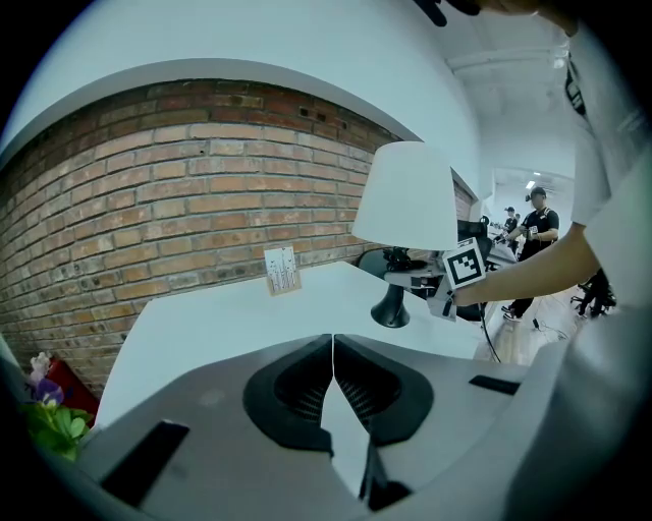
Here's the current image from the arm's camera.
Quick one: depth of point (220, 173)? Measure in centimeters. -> 38.2 cm
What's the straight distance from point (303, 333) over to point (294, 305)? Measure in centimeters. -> 10.4 cm
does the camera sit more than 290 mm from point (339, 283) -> Yes
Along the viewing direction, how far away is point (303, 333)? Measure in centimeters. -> 31.3 cm
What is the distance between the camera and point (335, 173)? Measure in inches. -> 23.6 in
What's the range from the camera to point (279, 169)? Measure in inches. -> 18.8 in
